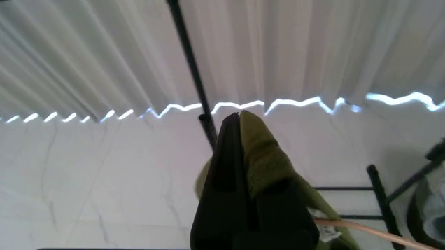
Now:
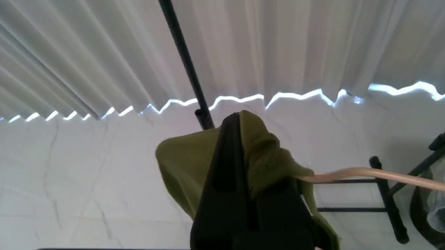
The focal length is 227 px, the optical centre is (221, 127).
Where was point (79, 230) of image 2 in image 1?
[75, 233]
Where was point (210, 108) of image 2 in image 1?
[211, 113]
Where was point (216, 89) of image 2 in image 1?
[216, 94]
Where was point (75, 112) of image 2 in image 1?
[74, 114]
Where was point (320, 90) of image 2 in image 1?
[318, 98]
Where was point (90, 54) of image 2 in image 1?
[92, 57]
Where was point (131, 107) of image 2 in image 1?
[131, 110]
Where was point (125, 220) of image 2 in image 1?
[123, 223]
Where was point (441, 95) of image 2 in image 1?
[437, 106]
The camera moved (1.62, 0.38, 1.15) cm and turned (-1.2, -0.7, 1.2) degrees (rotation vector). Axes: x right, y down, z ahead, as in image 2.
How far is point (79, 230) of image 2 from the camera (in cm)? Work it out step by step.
Match in image 1: (75, 233)
Lens distortion: small
Without the rotation = (75, 233) rotated by (1.2, 0.7, -1.2) degrees = (82, 229)
Shift in x = 82 - 79 = 3 px, too small to triangulate
Depth by eye ≈ 131.2 cm
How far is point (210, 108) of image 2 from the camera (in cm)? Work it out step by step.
Match in image 1: (211, 113)
Lens distortion: small
Without the rotation = (211, 113) rotated by (1.2, 0.7, -1.2) degrees = (213, 108)
Shift in x = 213 - 210 = 3 px, too small to triangulate
Depth by eye ≈ 161.1 cm
